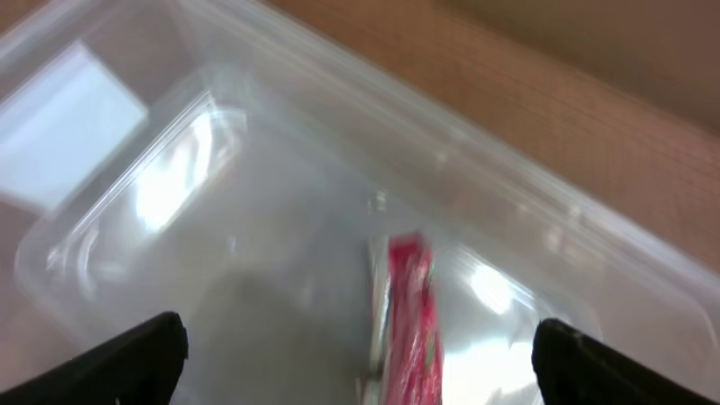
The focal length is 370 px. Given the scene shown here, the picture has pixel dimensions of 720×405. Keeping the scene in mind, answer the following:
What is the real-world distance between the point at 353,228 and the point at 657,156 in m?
0.226

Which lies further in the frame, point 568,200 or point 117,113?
point 117,113

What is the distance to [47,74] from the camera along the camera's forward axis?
0.183 metres

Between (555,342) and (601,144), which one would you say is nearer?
(555,342)

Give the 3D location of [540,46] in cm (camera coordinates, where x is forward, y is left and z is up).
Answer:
(29.2, -14.5, 12.6)

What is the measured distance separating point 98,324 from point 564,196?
0.261m

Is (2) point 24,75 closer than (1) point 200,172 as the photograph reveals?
Yes

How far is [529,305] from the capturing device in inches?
8.88

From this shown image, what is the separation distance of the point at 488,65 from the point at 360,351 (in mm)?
231

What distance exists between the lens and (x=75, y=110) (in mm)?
200

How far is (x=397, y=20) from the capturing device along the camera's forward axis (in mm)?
300

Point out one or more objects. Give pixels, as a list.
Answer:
- red wrapper [411, 309]

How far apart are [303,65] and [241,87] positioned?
0.328 feet

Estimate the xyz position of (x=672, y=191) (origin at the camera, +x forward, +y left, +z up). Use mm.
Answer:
(254, -218, 8)

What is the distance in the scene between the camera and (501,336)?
0.220 meters

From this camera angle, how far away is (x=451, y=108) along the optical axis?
0.898 ft

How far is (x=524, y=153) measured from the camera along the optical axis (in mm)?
262

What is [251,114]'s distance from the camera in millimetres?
262
